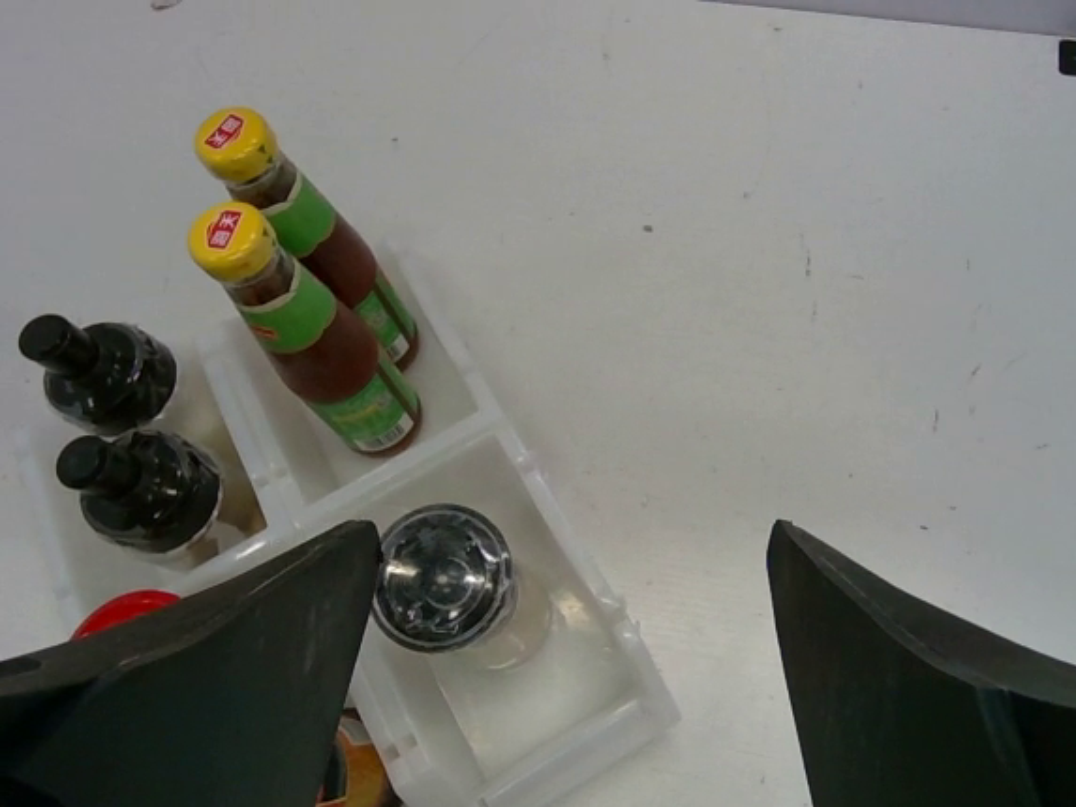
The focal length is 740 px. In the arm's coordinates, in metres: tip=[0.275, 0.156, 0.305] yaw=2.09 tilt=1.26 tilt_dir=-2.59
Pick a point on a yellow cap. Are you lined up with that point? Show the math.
Yellow cap: at (235, 141)
Where the gripper would land if it went straight down: (627, 661)
Gap right in the image ~ -0.160 m
Gap up in the image ~ 0.202 m
Image right, in the arm's axes = (cos(yaw), sin(yaw)) = (cos(2.09), sin(2.09)) = (-0.496, 0.868)
Image up, in the arm's axes = (-sin(yaw), cos(yaw)) = (-0.868, -0.496)
Move = gap right * image right + gap up * image up = -0.160 * (-0.496, 0.868) + 0.202 * (-0.868, -0.496) = (-0.096, -0.239) m
New position = tip + move = (0.275, 0.156) + (-0.096, -0.239) = (0.179, -0.083) m
Length of the move = sqrt((-0.096)**2 + (-0.239)**2) = 0.258 m
Lined up (within 0.02 m)? 0.258 >= 0.02, so no
